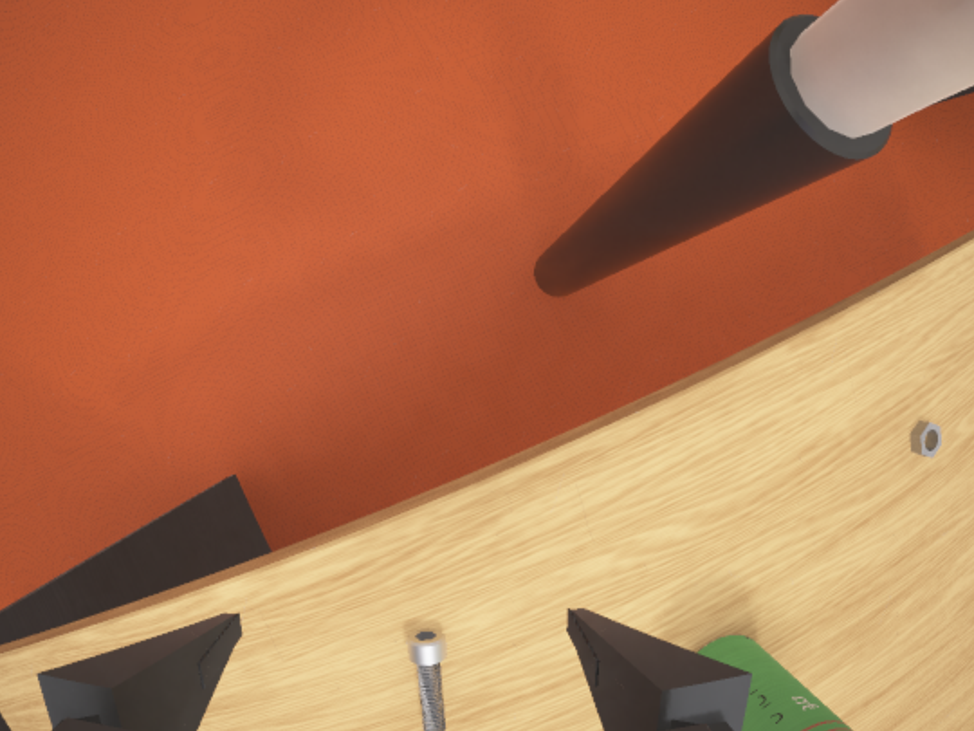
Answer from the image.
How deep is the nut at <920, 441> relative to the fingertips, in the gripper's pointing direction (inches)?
4.8 inches
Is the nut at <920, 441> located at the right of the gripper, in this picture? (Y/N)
Y
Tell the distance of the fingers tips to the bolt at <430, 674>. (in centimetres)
14.5 centimetres
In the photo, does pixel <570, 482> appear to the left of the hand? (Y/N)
N
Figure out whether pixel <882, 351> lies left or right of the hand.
Right
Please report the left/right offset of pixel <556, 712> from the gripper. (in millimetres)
Right: 72 millimetres
